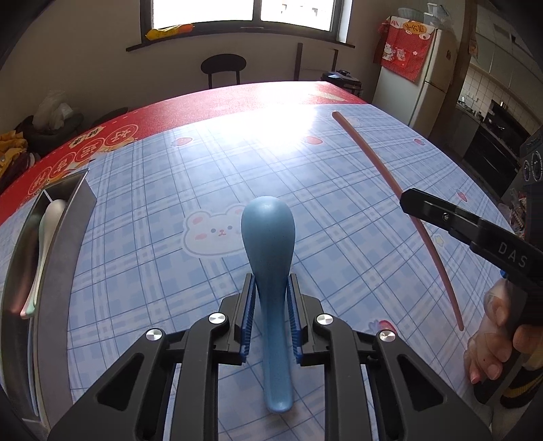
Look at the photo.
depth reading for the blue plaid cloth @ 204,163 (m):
0.22
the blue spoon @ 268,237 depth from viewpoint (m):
0.13
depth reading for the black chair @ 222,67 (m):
0.86
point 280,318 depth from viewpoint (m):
0.12
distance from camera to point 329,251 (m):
0.16
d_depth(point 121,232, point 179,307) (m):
0.03
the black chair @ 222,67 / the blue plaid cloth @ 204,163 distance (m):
1.01
